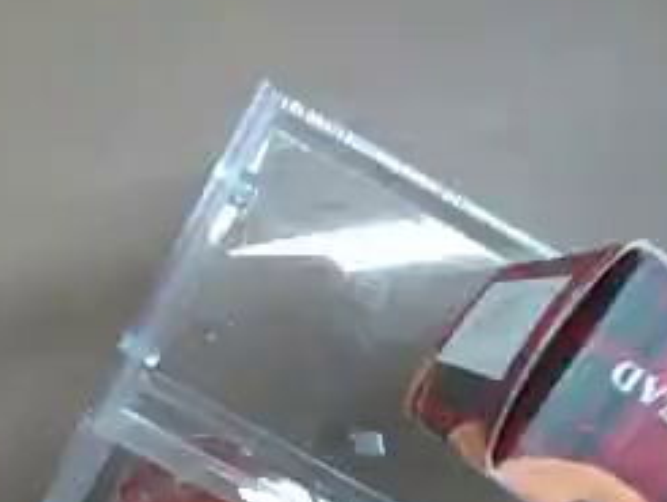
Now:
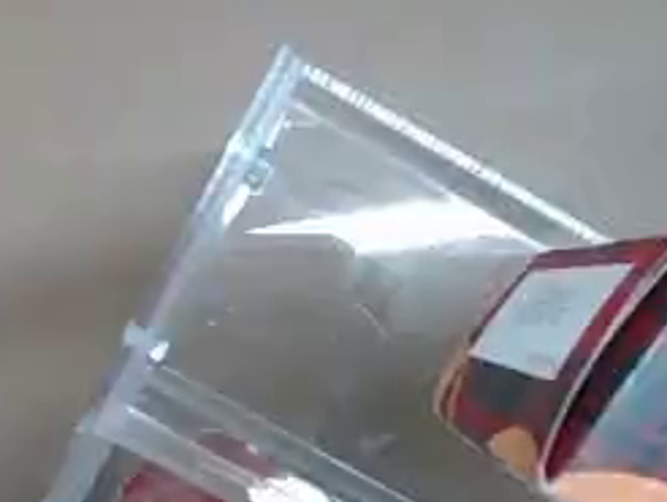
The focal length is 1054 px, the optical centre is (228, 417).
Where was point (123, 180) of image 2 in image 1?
[118, 199]
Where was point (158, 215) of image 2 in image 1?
[151, 232]
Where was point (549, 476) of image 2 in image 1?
[495, 462]
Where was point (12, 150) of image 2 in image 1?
[12, 171]
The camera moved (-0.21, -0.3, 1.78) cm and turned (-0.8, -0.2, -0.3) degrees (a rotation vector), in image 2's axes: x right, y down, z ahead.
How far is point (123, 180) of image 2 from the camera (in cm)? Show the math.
Match in image 1: (118, 199)
Lens distortion: small
With the camera's turn undone = (118, 199) rotated by (0.8, 0.2, 0.3) degrees = (123, 183)
Disparity in y = 183 - 180 = 3 px, too small to triangulate
Estimated depth: about 36.1 cm
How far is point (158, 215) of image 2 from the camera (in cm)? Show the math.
Match in image 1: (151, 232)
Lens distortion: small
With the camera's turn undone = (151, 232) rotated by (0.8, 0.2, 0.3) degrees = (156, 216)
Disparity in x = 156 - 158 = -2 px, too small to triangulate
Estimated depth: about 36.3 cm
